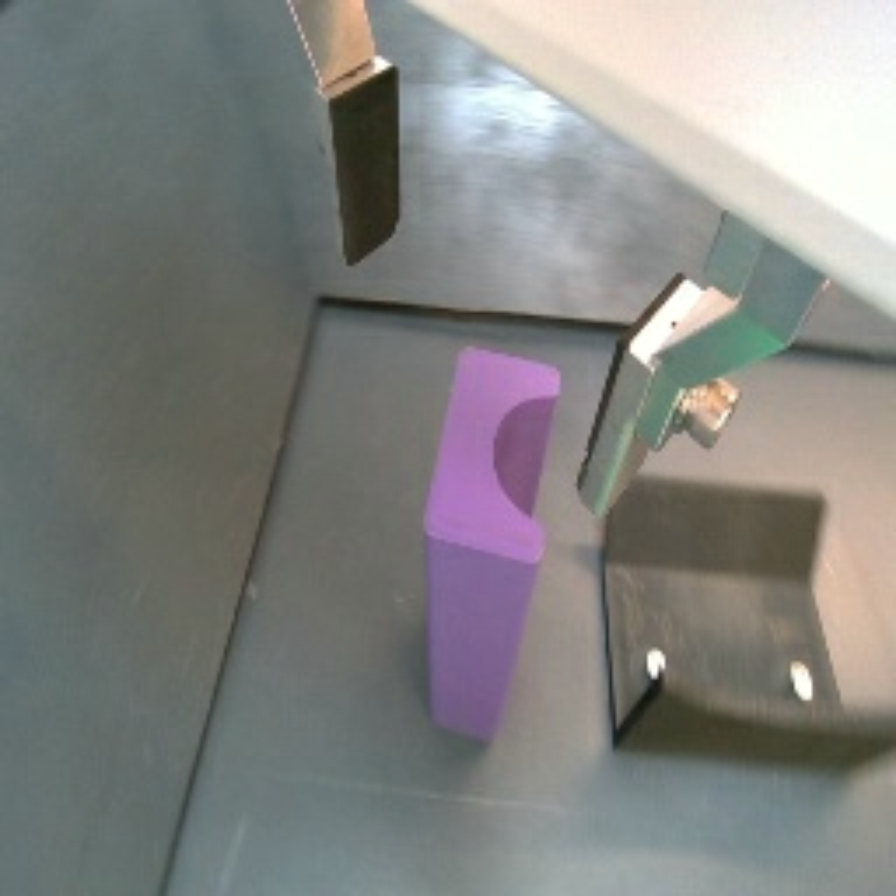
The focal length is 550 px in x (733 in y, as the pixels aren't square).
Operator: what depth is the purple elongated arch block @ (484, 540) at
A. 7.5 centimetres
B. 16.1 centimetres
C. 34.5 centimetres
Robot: B.
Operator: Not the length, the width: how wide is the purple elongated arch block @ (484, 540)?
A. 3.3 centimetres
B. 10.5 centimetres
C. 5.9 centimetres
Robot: A.
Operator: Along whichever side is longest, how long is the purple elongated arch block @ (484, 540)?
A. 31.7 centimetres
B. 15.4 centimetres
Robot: B.
